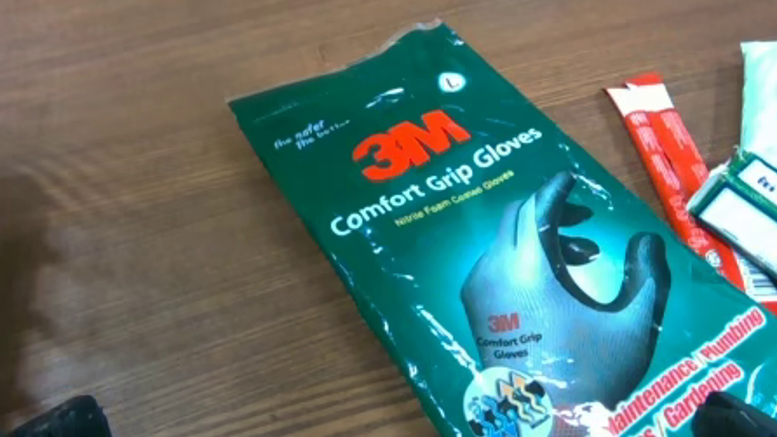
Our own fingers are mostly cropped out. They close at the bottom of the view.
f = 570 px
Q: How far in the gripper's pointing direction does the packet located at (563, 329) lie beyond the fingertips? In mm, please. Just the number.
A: 106
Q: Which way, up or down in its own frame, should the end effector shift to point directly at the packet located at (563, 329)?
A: down
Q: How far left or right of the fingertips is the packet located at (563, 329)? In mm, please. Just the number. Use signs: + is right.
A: 61
